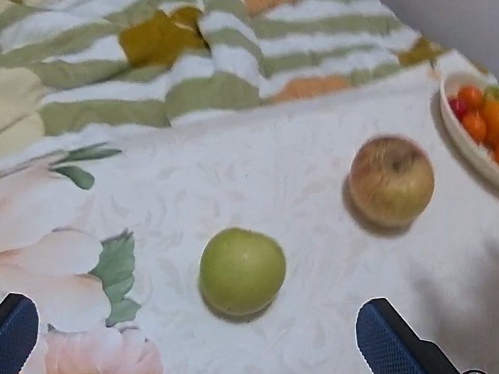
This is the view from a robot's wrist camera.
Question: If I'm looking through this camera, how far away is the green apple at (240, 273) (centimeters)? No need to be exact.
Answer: Depth: 22 centimeters.

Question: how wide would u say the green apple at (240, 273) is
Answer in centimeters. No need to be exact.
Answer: Something like 5 centimeters.

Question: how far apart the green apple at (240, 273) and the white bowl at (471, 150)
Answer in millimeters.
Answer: Best guess: 295 millimeters.

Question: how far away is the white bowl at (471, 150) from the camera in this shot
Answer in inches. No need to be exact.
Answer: Approximately 13 inches.

